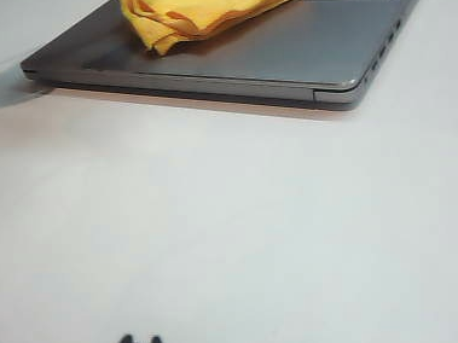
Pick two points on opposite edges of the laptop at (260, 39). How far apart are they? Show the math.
Actual span ≈ 32.9 cm
Edge pixels: (31, 56), (398, 30)
Apparent span = √((398 − 31)² + (56 − 30)²) = 368 px
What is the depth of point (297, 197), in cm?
30.6
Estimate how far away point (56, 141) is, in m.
0.426
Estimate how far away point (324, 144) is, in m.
0.339
